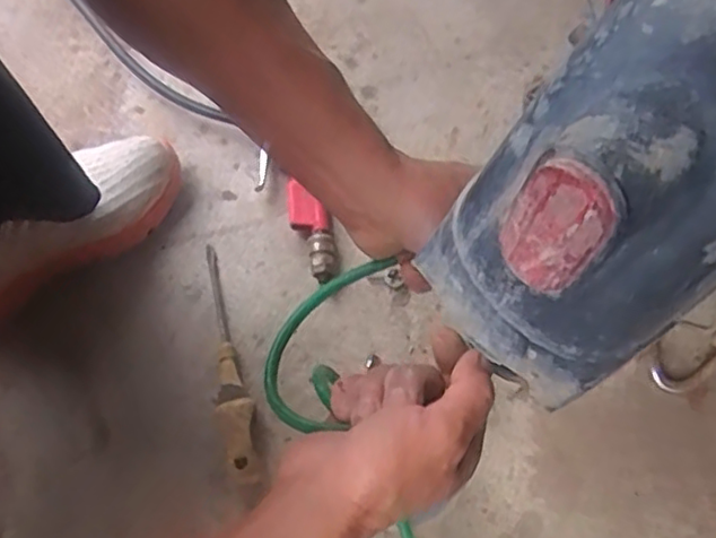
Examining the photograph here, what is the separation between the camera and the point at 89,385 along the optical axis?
0.636 m

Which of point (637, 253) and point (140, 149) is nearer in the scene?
point (637, 253)

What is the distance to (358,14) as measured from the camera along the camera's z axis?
0.783 meters

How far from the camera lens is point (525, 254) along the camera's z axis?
0.889 ft

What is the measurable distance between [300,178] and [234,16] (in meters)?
0.097

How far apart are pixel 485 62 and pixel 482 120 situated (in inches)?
2.90

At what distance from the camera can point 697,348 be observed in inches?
24.56

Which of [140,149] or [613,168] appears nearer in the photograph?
[613,168]

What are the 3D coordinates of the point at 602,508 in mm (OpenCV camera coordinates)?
(198, 194, 586)

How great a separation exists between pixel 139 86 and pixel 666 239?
2.091ft

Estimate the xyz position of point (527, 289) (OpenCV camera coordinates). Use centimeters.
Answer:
(7.0, 0.9, 29.6)

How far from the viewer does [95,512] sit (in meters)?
0.598

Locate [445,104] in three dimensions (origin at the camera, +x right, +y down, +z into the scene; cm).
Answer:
(8.9, -16.8, 73.8)

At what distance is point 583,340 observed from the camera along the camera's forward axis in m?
0.295

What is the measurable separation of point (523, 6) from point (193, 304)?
47.2 cm

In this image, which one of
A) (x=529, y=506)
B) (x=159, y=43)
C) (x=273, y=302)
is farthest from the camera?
(x=273, y=302)

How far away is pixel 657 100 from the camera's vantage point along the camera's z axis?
0.242 m

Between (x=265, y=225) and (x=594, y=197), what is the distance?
0.475 m

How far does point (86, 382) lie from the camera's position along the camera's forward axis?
0.638 metres

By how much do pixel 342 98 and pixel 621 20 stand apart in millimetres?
183

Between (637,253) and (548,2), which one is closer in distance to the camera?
(637,253)

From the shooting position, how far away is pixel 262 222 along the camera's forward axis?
26.80 inches

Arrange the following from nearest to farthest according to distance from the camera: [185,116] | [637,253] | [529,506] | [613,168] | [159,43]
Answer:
[613,168] → [637,253] → [159,43] → [529,506] → [185,116]
